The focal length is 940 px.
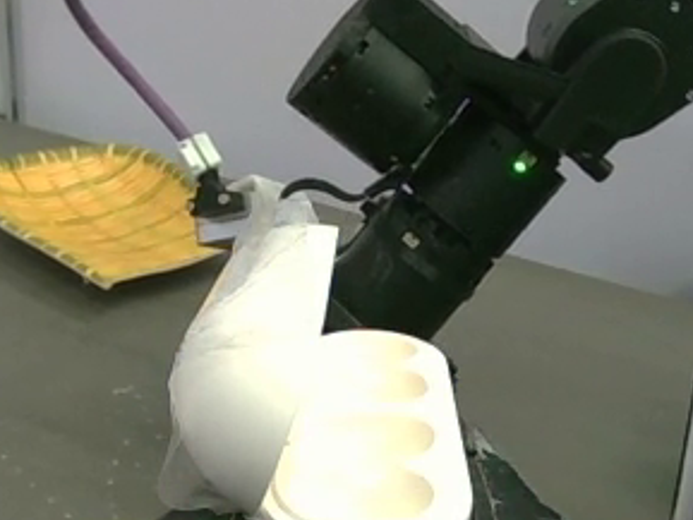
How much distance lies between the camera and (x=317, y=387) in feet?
0.391

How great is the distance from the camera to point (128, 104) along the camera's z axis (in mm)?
947

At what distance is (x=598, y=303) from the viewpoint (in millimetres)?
710

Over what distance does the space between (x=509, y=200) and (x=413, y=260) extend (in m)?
0.048

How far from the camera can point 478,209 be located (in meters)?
0.400

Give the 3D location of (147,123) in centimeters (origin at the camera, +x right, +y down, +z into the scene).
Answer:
(-19.7, -13.5, 94.6)

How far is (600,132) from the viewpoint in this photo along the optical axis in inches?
14.77

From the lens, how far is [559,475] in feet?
1.691

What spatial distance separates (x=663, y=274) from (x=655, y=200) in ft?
0.221

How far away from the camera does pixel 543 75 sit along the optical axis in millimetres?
373

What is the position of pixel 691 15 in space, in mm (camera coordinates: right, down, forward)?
(133, -94, 364)

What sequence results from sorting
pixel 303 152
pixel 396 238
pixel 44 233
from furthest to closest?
pixel 303 152
pixel 44 233
pixel 396 238

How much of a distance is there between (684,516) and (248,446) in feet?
1.463

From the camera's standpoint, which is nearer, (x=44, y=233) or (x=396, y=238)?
(x=396, y=238)

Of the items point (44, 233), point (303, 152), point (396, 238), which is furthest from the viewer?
point (303, 152)

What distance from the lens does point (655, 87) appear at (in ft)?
1.194

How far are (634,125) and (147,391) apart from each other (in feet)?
1.035

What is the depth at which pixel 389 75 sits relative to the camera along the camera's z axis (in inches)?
15.08

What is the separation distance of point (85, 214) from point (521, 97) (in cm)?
45.6

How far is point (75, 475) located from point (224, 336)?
0.403m

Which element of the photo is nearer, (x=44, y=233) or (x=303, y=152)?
(x=44, y=233)

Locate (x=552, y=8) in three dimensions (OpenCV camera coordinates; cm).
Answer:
(8.7, -10.5, 40.0)
